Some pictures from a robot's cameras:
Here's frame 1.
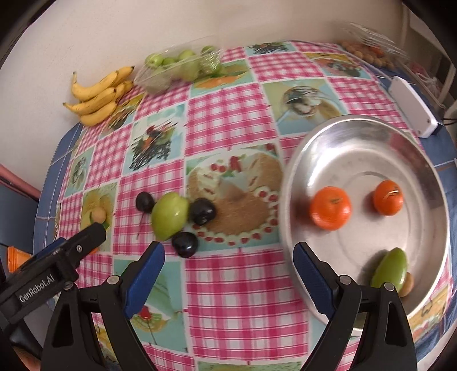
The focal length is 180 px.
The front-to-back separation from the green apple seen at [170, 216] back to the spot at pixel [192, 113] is 8.6cm.
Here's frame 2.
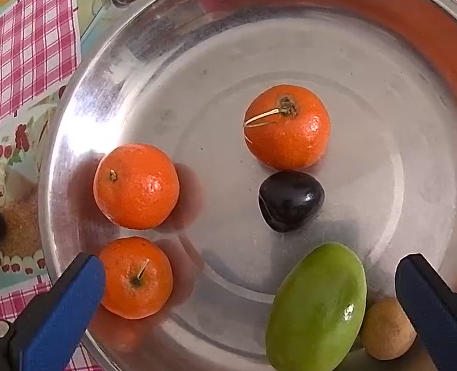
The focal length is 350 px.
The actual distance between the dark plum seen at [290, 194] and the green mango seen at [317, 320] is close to 4.9cm.
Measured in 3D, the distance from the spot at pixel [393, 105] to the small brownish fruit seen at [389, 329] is 10.3cm.
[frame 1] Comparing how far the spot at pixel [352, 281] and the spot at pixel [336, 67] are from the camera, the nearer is the spot at pixel [352, 281].
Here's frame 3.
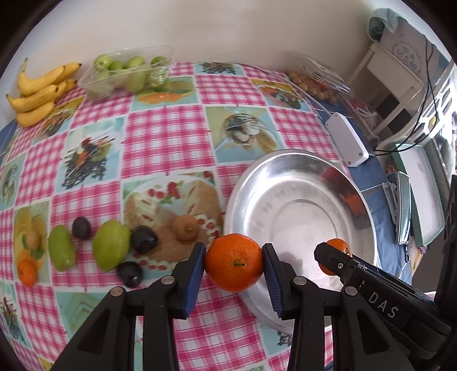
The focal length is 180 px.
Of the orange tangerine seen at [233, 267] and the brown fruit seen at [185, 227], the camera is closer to the orange tangerine.
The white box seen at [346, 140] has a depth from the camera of 27.5cm.
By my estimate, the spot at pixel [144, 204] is 17.8cm from the camera.
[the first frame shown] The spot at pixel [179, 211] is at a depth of 16.5cm.
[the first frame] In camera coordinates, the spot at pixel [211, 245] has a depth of 17.3cm.
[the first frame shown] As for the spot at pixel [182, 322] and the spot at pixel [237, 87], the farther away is the spot at pixel [237, 87].
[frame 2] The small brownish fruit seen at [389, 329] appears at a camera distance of 11.4cm.
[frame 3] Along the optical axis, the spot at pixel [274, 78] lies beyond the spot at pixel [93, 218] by 19.9cm.
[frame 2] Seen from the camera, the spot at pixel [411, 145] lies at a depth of 14.4cm.
